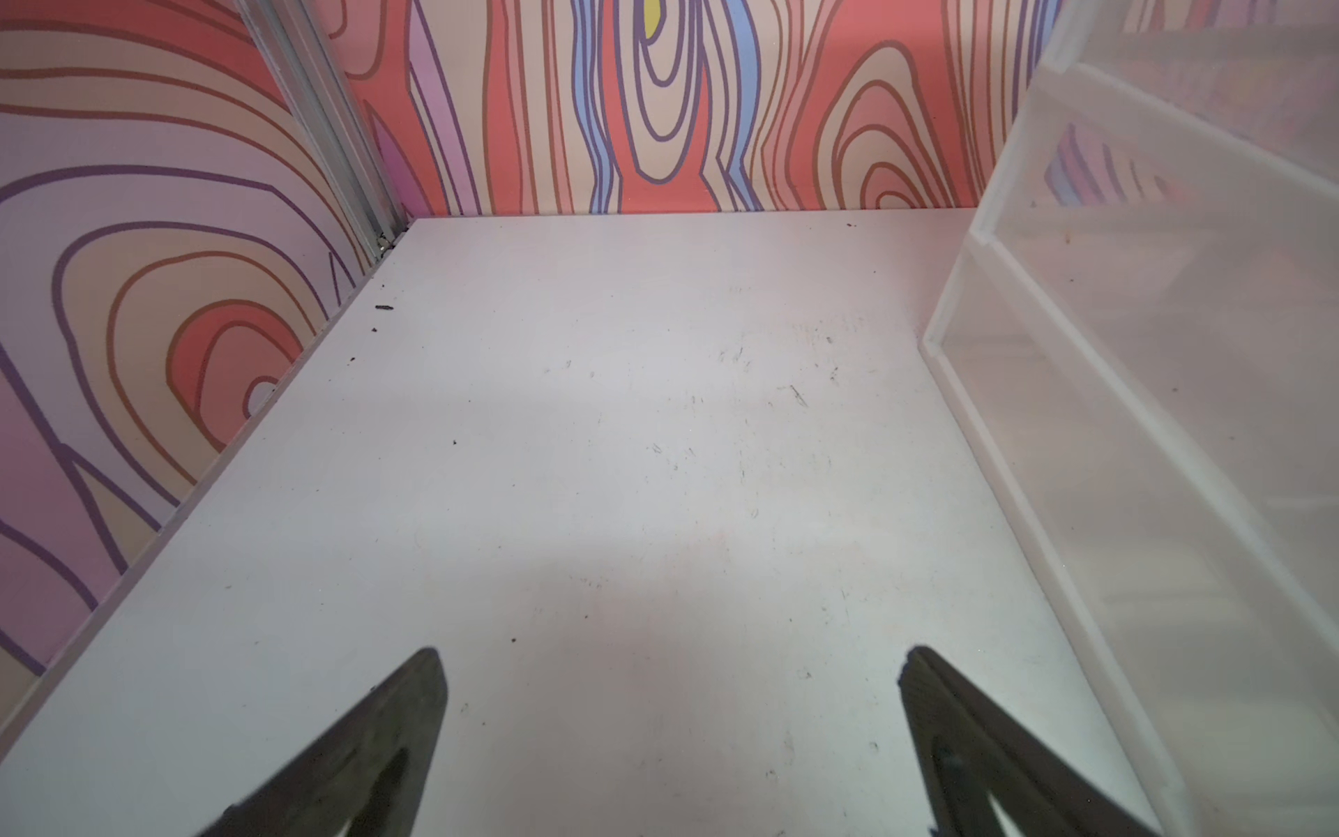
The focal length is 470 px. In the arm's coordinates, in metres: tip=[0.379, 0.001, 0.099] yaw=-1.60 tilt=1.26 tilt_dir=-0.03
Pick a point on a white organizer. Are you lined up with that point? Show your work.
White organizer: pixel (1132, 344)
Spot straight below the gripper: (676, 770)
Error right in the image ≈ 0.153 m
Error up in the image ≈ 0.093 m
Image right, in the arm's axes = (cos(yaw), sin(yaw)) = (cos(-1.60), sin(-1.60)) = (-0.029, -1.000)
Image up, in the arm's axes = (-sin(yaw), cos(yaw)) = (1.000, -0.029)
Move = error right * image right + error up * image up = 0.153 * (-0.029, -1.000) + 0.093 * (1.000, -0.029) = (0.089, -0.156) m
Goal = tip + move = (0.379, 0.001) + (0.089, -0.156) = (0.468, -0.155) m
Distance to move = sqrt(0.089^2 + (-0.156)^2) = 0.180 m
Lined up (within 0.02 m)? 0.180 >= 0.02, so no
